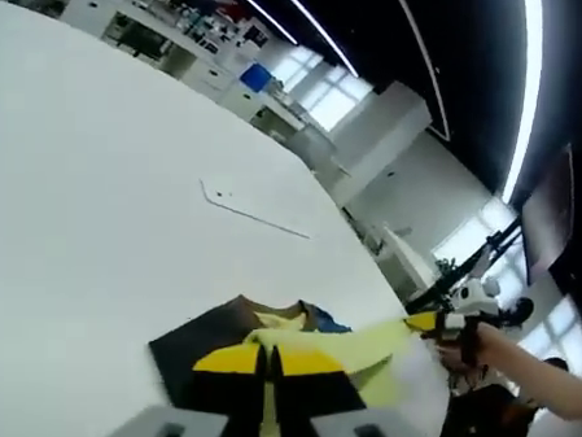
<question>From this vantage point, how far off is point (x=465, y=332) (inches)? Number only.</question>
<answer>12.9</answer>
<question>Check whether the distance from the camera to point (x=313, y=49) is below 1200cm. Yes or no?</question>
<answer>Yes</answer>
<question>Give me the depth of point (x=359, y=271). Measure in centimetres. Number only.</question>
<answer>74.2</answer>
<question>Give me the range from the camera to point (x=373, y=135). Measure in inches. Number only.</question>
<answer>176.6</answer>
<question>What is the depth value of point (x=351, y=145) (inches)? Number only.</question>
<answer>183.8</answer>
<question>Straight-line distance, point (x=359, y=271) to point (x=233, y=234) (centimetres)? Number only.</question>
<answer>46.5</answer>
